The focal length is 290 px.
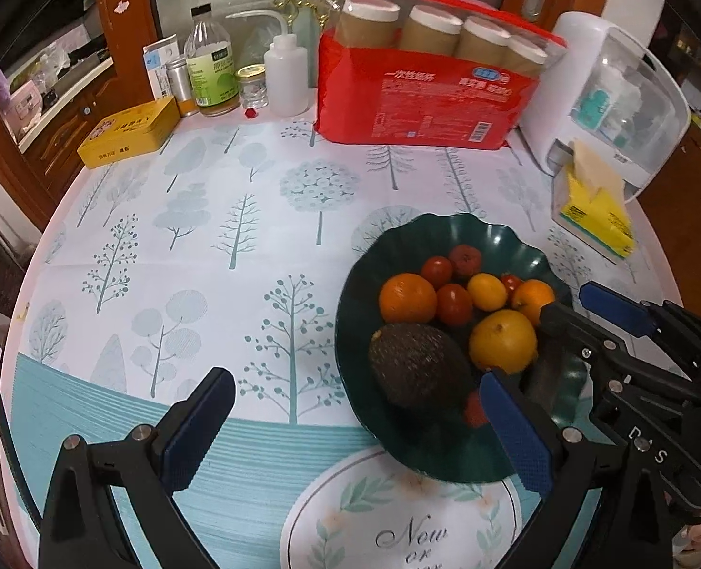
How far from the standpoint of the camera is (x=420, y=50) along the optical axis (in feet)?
0.741

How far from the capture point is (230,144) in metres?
0.346

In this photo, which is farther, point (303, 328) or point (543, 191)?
point (543, 191)

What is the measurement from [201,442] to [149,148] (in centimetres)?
44.9

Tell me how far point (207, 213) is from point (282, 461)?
25.6cm

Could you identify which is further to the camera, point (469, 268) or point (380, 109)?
point (380, 109)

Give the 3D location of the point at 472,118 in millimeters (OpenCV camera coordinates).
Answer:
(157, -216, 313)

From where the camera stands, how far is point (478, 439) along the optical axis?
0.195 m

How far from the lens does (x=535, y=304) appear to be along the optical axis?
201 mm

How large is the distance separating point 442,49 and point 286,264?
0.918 ft

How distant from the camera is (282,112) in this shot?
1.232 feet

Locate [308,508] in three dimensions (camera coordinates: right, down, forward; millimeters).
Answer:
(-32, 168, 171)

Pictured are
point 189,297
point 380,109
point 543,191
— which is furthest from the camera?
point 543,191

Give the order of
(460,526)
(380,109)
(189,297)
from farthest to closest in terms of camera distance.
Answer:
1. (380,109)
2. (189,297)
3. (460,526)

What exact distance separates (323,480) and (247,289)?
173 millimetres

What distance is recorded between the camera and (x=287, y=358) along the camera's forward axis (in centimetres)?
22.5

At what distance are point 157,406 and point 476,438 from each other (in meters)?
0.266

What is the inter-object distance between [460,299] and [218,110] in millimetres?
448

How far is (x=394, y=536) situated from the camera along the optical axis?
0.162 m

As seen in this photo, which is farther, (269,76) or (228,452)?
(269,76)

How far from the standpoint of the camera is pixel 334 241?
0.914ft

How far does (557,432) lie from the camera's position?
0.063 metres

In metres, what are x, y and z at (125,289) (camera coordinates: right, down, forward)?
(-0.236, 0.004, 0.240)
